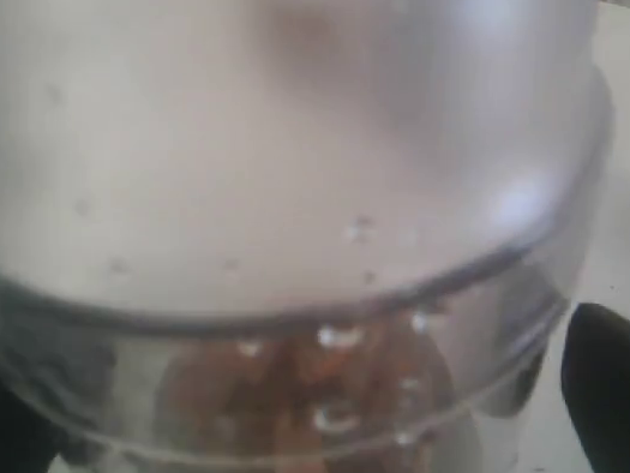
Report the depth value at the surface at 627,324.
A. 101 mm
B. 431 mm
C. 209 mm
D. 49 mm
A.
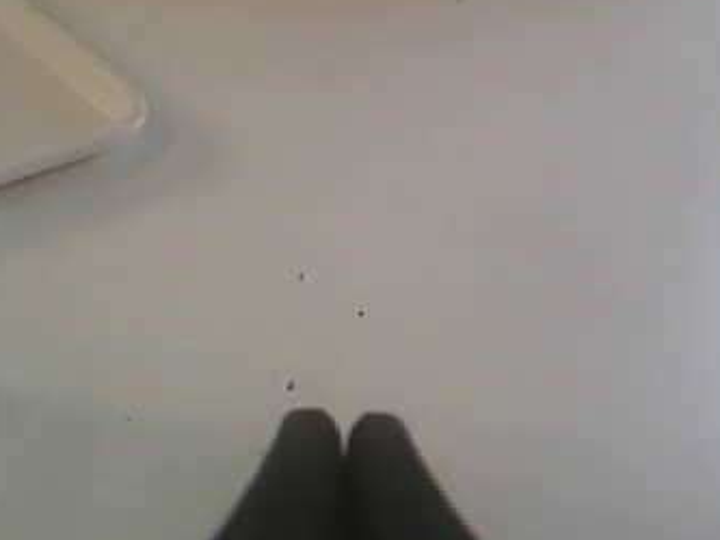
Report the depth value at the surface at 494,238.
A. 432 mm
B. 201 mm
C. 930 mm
A.
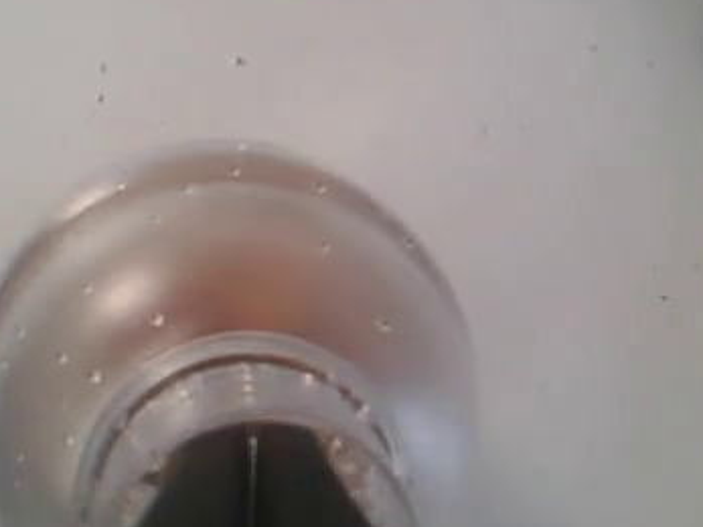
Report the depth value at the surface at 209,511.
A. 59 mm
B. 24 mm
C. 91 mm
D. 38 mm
C.
